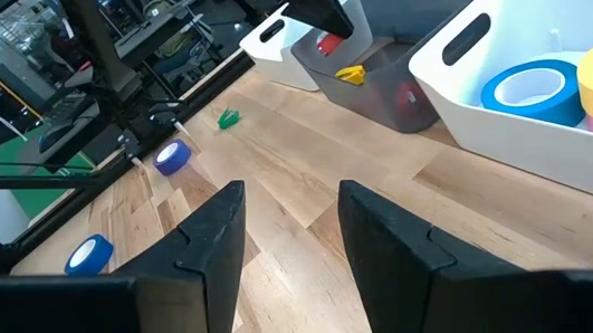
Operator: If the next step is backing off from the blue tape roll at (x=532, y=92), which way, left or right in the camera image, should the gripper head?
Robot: left
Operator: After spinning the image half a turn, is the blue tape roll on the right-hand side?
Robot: no
